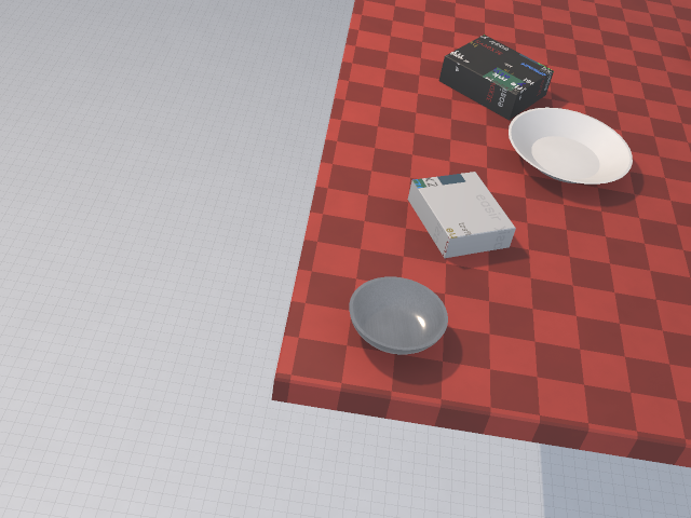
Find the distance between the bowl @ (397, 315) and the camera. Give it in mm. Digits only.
818

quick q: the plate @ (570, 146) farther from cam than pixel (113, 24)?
No

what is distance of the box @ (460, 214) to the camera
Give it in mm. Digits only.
898

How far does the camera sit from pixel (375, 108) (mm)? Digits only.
1062

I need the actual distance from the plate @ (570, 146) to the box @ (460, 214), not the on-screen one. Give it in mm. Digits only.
232

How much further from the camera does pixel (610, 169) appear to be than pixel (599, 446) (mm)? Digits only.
249

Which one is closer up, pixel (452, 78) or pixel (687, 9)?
pixel (452, 78)

